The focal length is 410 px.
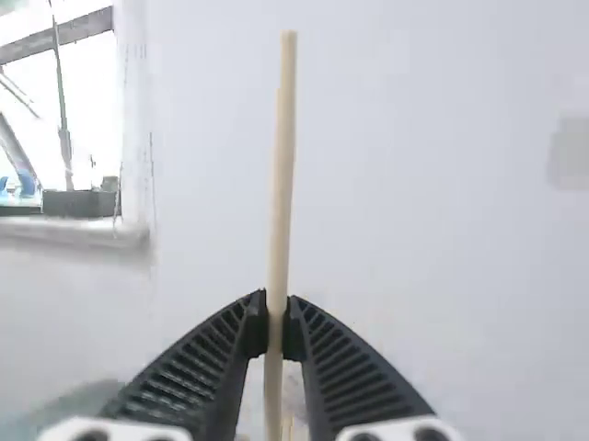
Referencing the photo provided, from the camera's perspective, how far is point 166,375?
0.288 feet

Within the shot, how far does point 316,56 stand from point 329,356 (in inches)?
16.47

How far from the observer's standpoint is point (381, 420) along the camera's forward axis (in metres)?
0.078

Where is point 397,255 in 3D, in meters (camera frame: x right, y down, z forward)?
(0.099, 0.037, 0.437)

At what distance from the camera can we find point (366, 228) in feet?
1.471

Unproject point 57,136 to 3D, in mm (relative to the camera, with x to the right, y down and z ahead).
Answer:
(-423, -146, 716)

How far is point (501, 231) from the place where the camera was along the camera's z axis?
1.278 ft

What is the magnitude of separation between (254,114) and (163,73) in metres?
0.158

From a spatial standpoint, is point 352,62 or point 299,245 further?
point 299,245

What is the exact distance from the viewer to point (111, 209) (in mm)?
642

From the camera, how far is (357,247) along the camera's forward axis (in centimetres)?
45.6

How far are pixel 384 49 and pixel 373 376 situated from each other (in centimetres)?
39.8

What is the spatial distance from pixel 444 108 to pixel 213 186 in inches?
11.53

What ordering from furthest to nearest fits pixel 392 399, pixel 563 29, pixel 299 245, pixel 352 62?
pixel 299 245 > pixel 352 62 > pixel 563 29 > pixel 392 399

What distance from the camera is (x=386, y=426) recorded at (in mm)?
74

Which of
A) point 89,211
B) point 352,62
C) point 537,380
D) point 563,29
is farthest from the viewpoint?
point 89,211

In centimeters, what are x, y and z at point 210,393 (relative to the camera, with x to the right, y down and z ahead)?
(-1.9, 3.5, 8.5)

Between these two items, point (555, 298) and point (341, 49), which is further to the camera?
point (341, 49)

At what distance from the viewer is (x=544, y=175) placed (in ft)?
1.208

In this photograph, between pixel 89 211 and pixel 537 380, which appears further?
pixel 89 211

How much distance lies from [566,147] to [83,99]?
2.230 feet

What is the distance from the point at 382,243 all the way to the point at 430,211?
60 mm

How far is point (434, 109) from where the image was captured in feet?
1.327
